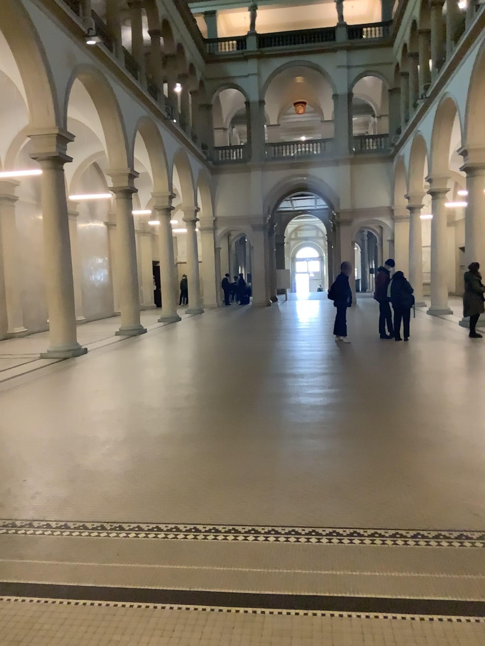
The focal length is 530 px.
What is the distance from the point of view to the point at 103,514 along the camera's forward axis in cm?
356

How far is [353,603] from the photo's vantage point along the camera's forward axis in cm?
253

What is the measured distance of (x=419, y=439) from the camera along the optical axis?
4.78 m

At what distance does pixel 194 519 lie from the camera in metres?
3.47

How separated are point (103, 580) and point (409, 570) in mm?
1602

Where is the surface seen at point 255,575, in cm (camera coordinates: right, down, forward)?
(7, 135, 279)

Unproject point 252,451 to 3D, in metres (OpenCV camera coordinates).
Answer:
(0.10, 1.19, 4.68)

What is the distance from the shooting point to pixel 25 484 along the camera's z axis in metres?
4.11

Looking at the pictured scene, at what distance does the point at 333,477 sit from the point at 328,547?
41.9 inches

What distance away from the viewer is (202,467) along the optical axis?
4.38 m

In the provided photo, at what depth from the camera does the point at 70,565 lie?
117 inches

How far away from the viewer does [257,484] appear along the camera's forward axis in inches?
157

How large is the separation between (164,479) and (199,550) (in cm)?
113

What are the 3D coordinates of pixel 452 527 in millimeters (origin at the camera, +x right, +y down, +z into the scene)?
(1269, 1275, 3223)

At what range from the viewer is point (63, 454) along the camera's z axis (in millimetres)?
4703
